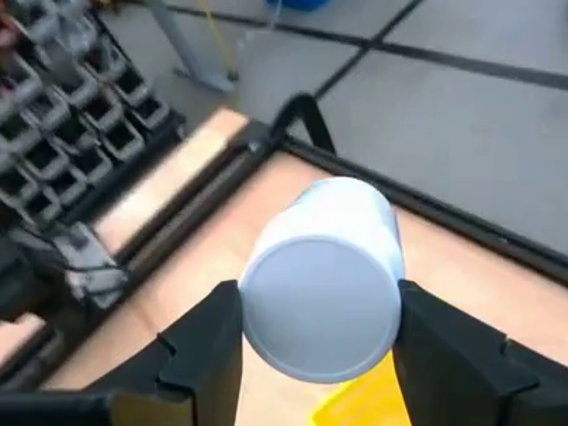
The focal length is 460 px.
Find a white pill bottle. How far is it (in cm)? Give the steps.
Pixel: (325, 269)
Edges: (241, 279), (401, 279)
Apparent size = 401 - 241 = 160 px
Actual size ~ 3.3 cm
Distance = focal length * actual size / apparent size = 460 * 3.3 / 160 = 9.5 cm
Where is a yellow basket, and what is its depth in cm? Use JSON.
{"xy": [359, 422], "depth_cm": 38.9}
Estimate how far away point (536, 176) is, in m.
1.46
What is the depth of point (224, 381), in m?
0.08
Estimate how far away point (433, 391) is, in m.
0.08
